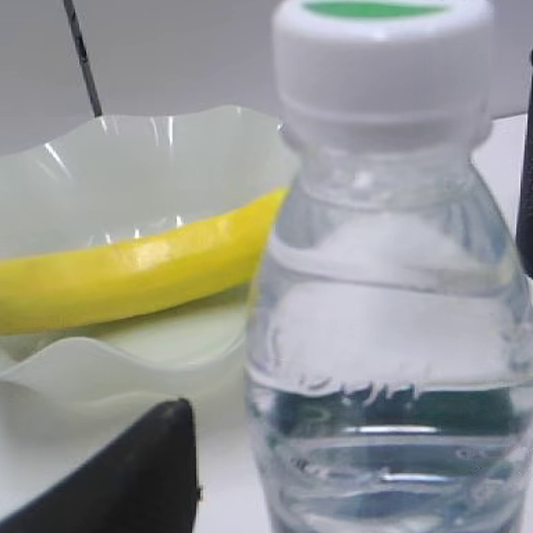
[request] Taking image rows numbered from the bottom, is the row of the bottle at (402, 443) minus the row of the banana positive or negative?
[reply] Negative.
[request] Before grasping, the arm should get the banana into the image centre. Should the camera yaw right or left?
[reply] Left.
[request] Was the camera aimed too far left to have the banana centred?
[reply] No.
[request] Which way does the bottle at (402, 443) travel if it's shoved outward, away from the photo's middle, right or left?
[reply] Right.
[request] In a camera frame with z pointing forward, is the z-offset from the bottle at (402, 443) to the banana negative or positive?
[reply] Positive.
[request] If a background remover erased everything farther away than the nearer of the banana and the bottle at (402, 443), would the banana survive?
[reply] No.
